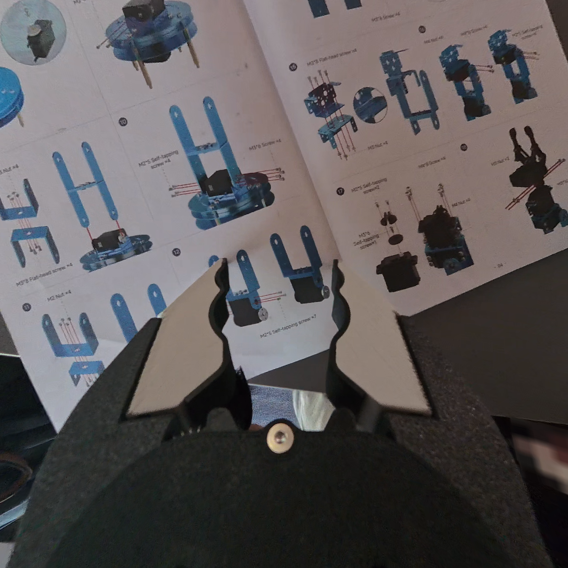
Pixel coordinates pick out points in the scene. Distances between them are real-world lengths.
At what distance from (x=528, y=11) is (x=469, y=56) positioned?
58mm

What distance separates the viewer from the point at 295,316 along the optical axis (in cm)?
15.5

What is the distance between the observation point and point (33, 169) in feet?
0.466

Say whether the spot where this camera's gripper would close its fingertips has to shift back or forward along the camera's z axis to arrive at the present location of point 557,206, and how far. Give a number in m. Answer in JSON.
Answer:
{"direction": "forward", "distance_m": 0.020}

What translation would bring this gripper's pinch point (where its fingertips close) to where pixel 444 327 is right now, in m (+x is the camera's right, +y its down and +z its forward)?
(0.112, 0.044, 0.013)

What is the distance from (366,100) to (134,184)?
159 millimetres

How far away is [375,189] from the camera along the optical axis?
16.0 centimetres

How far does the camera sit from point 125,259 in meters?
0.145

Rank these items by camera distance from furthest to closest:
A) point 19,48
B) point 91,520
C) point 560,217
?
point 560,217
point 19,48
point 91,520

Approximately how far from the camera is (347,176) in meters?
0.158

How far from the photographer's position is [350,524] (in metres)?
0.040

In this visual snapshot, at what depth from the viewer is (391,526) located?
4.0cm

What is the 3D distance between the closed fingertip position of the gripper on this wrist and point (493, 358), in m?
0.163

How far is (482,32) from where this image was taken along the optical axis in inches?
6.63

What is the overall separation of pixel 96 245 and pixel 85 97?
8.9cm

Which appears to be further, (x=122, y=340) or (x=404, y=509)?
(x=122, y=340)

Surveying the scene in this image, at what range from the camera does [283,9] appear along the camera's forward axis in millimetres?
154

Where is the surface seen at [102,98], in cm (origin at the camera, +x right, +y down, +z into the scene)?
(-10.9, -11.2, 14.3)

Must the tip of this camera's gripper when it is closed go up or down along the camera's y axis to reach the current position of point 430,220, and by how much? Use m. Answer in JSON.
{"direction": "up", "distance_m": 0.029}

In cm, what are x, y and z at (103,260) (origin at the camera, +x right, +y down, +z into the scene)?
(-10.9, -1.4, 14.5)

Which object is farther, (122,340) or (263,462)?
(122,340)

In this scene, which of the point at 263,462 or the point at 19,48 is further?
the point at 19,48

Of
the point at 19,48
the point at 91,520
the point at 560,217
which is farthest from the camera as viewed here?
the point at 560,217

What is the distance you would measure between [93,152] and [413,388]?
0.658ft

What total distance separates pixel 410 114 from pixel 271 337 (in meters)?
0.178

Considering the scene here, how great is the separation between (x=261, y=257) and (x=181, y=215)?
0.055 m

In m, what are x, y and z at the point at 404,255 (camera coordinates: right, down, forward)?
(0.082, -0.019, 0.163)
